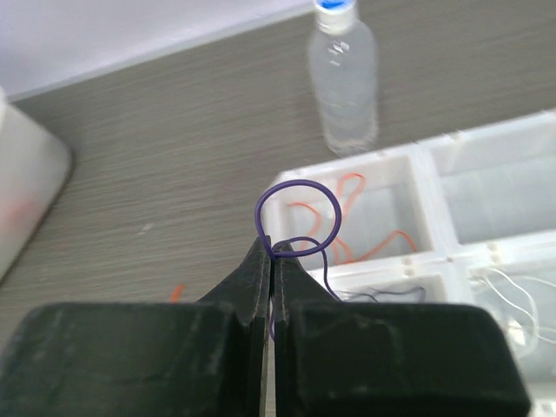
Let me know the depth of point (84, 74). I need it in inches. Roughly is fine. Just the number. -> 26
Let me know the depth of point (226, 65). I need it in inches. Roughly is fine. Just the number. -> 22
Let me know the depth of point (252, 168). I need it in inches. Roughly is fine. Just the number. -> 19
